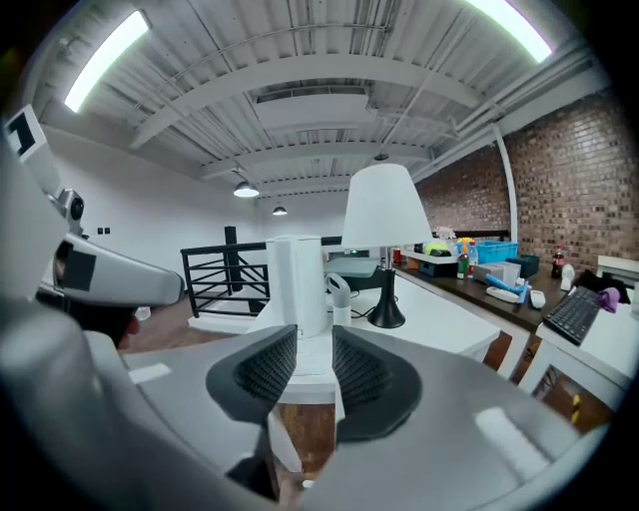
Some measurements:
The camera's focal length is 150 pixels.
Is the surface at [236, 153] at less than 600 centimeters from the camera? Yes.
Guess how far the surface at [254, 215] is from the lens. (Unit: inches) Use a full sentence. Seen from the camera, the surface at [254, 215] lies at a depth of 205.2 inches.
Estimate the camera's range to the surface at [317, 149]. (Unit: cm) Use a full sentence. The surface at [317, 149] appears at a camera distance of 269.0 centimeters.
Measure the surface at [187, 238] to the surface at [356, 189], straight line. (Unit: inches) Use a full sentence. distance from the surface at [187, 238] to the surface at [356, 189] is roughly 139.4 inches
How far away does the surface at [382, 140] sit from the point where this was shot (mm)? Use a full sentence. Seen from the camera, the surface at [382, 140] lies at a depth of 2567 millimeters.
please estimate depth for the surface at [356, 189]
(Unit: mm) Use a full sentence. The surface at [356, 189] appears at a camera distance of 308 millimeters.
